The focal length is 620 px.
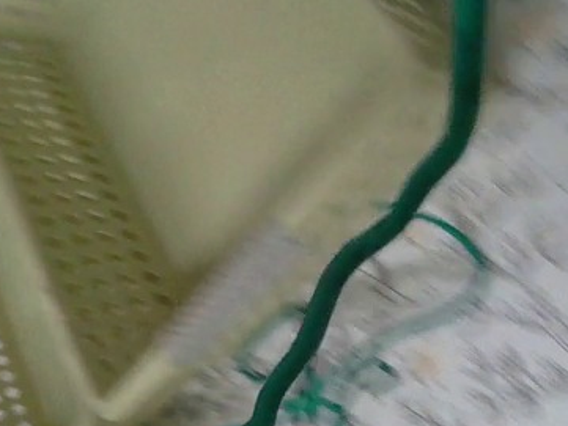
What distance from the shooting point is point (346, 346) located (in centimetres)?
28.0

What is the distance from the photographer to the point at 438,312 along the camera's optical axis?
250 mm

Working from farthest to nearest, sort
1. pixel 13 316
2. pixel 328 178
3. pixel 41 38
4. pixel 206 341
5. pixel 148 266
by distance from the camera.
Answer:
pixel 13 316, pixel 41 38, pixel 148 266, pixel 206 341, pixel 328 178

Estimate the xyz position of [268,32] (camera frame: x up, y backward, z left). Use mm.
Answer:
(86, -299, 8)

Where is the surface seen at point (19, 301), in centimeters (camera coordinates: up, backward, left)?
(-7.3, -48.3, 21.8)

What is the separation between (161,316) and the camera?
1.050 ft

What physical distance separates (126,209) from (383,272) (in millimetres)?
164

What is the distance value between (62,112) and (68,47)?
0.218ft

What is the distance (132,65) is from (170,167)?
2.84 inches

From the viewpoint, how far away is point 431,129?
0.699 feet

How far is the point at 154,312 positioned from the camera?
1.048 ft

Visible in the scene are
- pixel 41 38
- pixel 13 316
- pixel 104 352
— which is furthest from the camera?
pixel 13 316

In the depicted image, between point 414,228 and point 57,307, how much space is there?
0.170m

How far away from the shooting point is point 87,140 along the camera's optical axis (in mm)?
376

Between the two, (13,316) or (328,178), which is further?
(13,316)

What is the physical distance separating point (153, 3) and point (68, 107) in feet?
0.291

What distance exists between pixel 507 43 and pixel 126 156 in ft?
0.757

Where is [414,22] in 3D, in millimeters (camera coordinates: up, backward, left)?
(62, -210, -42)

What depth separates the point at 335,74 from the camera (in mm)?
274

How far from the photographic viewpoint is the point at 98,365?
0.915ft

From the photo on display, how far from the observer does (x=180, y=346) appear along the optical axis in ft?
0.738

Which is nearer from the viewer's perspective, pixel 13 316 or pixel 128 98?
pixel 128 98

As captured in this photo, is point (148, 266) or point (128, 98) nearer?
point (148, 266)
